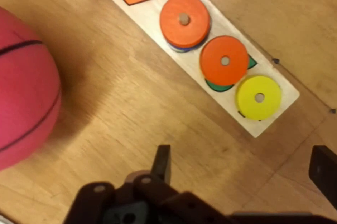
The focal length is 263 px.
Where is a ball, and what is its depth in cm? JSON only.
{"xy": [8, 91], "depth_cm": 15.1}
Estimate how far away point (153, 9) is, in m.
0.209
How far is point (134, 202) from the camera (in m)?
0.111
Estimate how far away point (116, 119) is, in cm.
23.7
